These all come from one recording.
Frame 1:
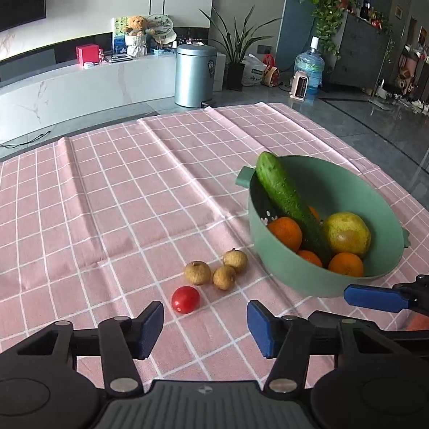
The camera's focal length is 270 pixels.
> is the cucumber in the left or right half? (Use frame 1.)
right
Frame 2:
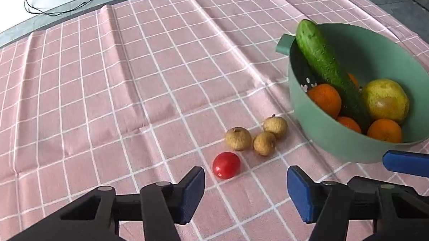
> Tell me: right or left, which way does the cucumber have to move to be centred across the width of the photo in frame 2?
left
